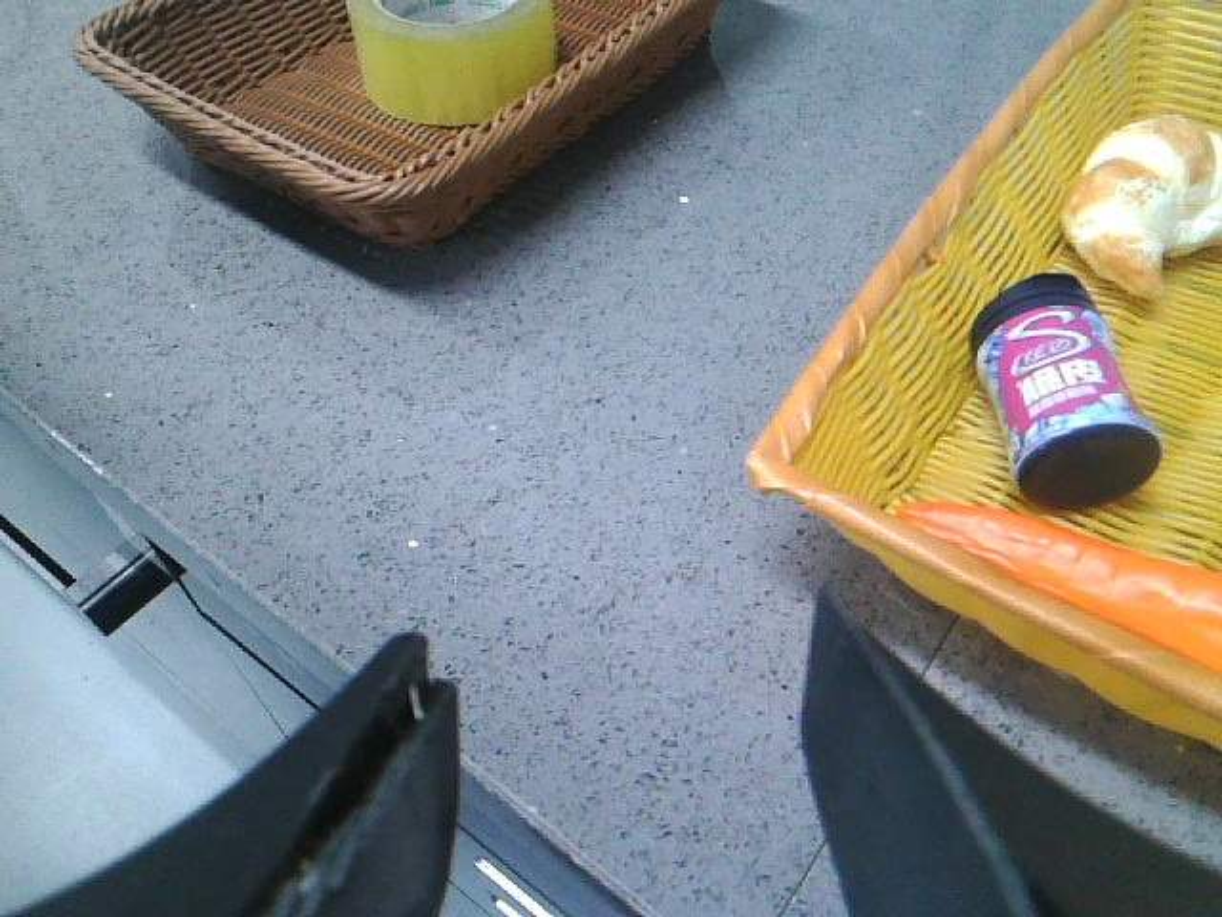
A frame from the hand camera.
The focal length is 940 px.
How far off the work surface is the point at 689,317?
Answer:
0.0 inches
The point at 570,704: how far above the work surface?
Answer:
0.0 inches
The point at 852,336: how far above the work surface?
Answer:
2.6 inches
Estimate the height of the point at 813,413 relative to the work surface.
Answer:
2.6 inches
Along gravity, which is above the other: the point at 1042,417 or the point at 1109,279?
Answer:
the point at 1042,417
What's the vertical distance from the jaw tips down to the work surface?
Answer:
7.3 inches
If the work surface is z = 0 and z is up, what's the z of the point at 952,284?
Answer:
1.7 inches
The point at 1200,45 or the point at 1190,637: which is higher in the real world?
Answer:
the point at 1200,45
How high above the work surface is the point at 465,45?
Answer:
2.3 inches
